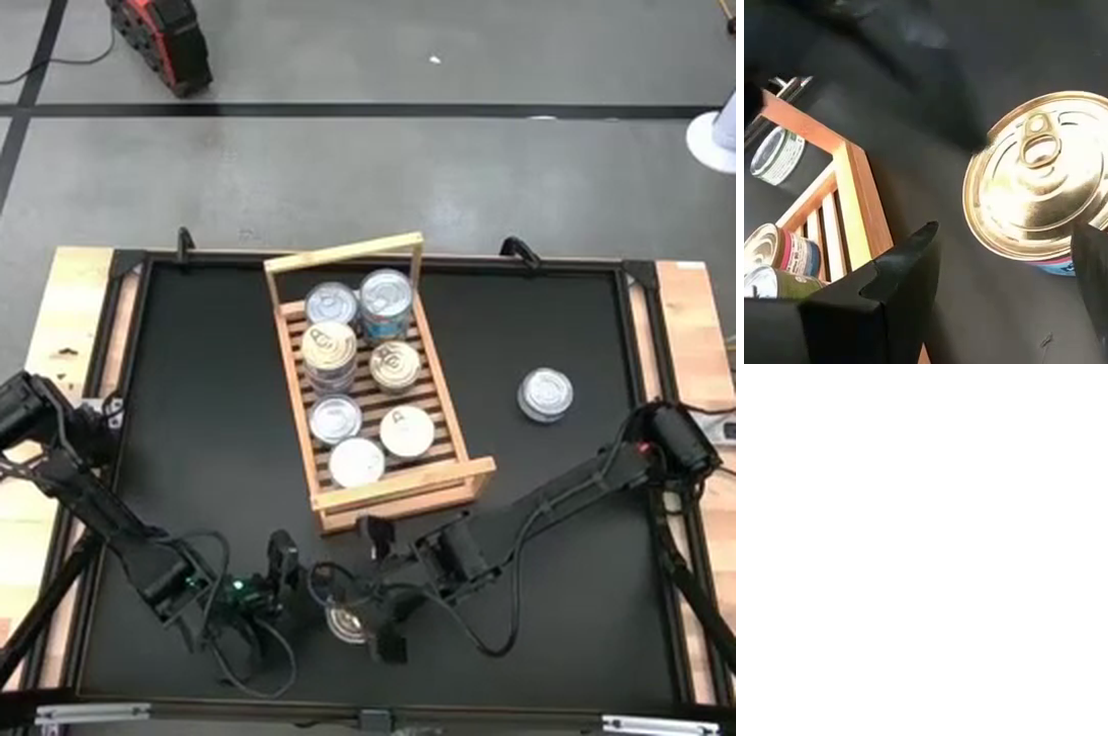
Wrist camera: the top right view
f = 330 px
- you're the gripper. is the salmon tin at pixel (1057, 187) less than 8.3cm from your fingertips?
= Yes
